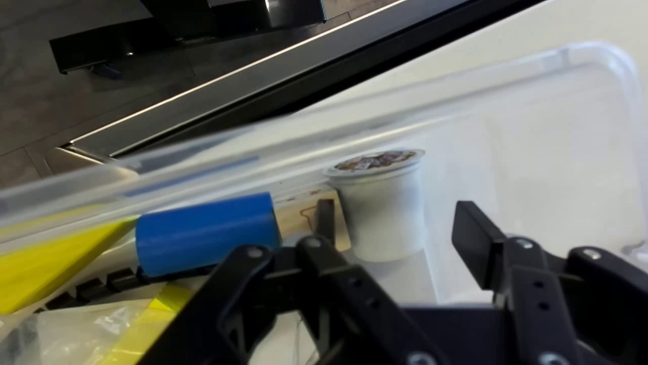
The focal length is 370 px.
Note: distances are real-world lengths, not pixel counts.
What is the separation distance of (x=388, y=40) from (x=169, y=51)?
89.4 cm

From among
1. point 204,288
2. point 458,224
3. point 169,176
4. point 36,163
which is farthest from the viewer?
point 36,163

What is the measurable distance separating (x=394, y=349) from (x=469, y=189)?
0.17m

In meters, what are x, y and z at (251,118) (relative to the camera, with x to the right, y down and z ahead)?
(-0.058, -0.051, 0.287)

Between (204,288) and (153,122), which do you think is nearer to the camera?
(204,288)

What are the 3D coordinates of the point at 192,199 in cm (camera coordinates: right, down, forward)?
(-6.9, 0.8, 19.0)

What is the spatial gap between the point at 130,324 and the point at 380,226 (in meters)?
0.13

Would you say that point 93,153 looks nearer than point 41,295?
No

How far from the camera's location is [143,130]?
268mm

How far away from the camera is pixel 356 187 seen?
7.04 inches

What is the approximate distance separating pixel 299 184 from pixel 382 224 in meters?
0.05

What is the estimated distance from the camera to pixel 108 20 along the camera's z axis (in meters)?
1.01

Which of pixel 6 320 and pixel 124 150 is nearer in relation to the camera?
pixel 6 320

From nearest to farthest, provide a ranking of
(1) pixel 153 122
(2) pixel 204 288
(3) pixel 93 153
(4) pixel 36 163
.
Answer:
(2) pixel 204 288, (3) pixel 93 153, (1) pixel 153 122, (4) pixel 36 163

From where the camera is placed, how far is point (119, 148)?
0.854ft

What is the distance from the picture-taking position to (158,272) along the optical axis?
0.560 ft

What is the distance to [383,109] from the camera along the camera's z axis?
210 mm

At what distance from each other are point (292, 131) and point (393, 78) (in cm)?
6.9

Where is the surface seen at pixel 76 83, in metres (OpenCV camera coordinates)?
(-0.679, -0.274, 1.009)

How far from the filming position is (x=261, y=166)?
0.636 feet

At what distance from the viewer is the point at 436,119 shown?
216 millimetres

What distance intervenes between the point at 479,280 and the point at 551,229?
0.429 ft

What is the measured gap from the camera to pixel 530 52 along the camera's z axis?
228mm
